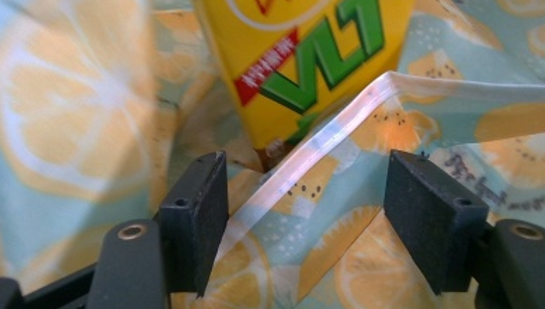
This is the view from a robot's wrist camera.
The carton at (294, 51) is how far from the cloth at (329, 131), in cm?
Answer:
Roughly 2.7 centimeters.
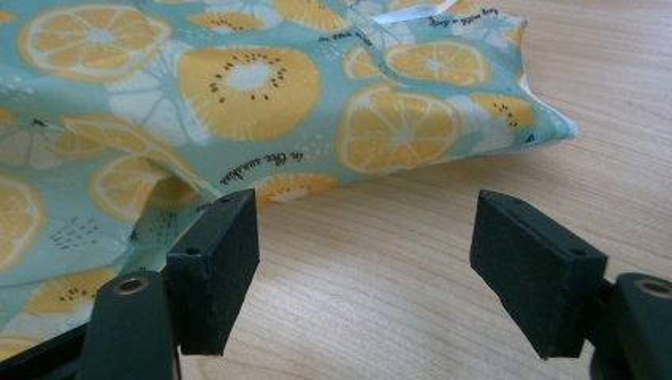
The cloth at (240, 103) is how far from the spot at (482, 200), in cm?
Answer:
Roughly 9.0 centimeters.
